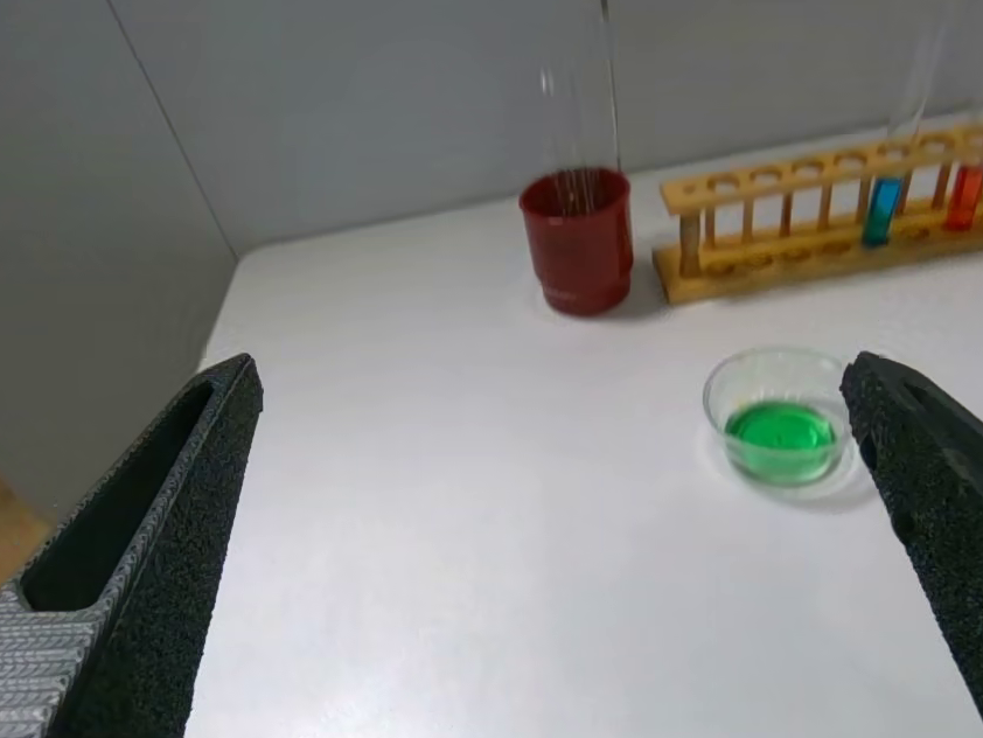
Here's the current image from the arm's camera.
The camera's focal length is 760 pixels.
Operator: Give an estimate of the overall length of the red cup. (Unit: centimetres)
Robot: close to 11.0 cm
Operator: Say the depth of the red cup. (Unit: centimetres)
Robot: 53.1 cm.
Operator: Does a 9 cm opening suffice to grasp the red cup across its width?
Robot: Yes.
